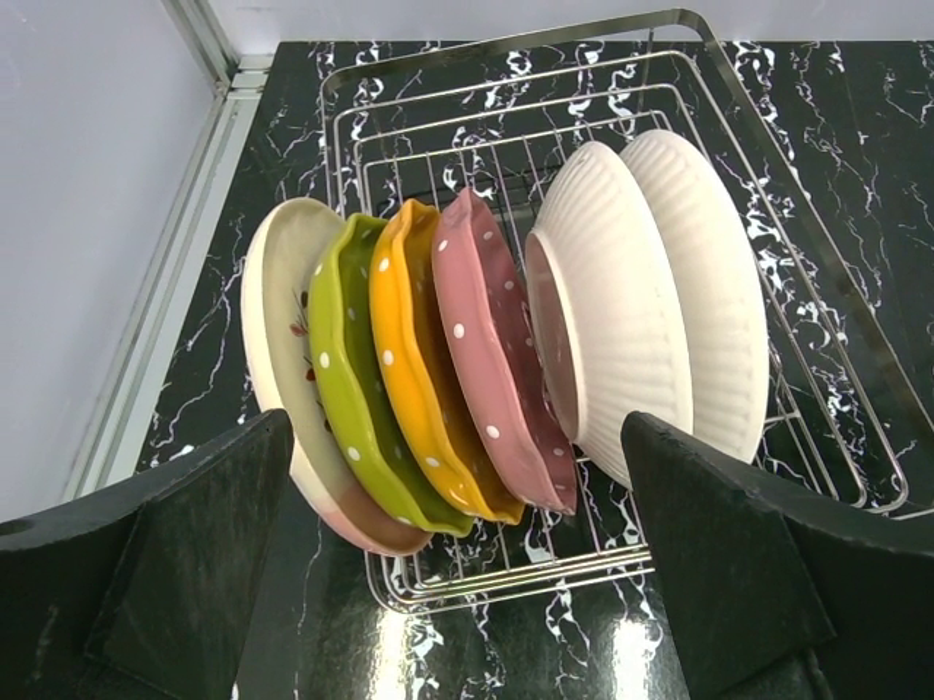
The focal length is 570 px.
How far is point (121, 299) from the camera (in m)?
0.536
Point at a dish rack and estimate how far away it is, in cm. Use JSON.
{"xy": [848, 426], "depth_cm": 41.1}
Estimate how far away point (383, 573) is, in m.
0.387
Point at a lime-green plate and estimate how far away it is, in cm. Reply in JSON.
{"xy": [355, 400], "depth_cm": 24.9}
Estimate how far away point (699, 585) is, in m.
0.103
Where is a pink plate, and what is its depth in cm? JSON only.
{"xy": [482, 292], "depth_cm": 25.1}
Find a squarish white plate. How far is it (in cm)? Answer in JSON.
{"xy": [711, 261], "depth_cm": 23.6}
